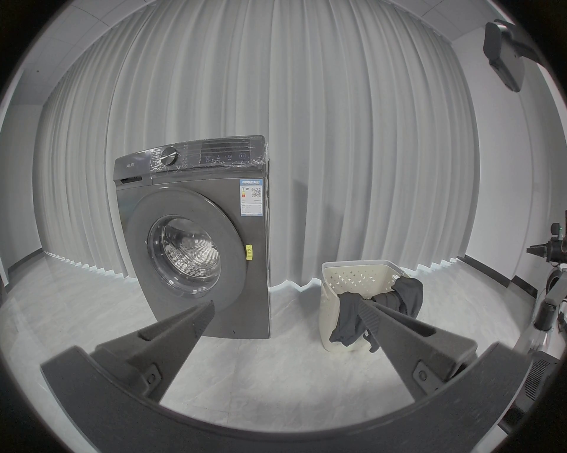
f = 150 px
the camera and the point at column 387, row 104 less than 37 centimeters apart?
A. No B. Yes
A
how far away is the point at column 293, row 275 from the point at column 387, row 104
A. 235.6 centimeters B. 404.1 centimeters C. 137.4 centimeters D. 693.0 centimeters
C
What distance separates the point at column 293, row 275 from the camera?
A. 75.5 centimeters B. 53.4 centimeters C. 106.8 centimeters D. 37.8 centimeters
C
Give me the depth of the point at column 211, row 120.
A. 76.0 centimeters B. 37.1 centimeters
A
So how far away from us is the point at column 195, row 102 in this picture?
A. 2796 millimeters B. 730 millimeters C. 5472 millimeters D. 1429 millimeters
B
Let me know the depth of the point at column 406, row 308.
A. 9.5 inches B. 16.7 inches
B
